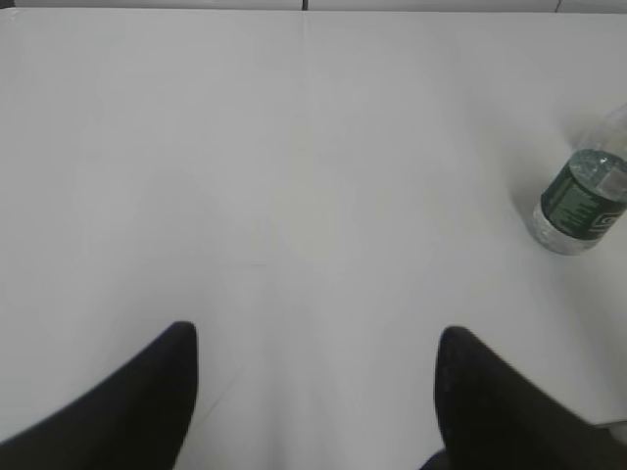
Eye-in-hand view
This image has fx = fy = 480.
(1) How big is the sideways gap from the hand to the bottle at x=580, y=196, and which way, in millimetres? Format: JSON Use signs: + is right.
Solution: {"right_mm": 187}
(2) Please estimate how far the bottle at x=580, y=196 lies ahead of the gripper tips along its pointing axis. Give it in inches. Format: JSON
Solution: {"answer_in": 9}
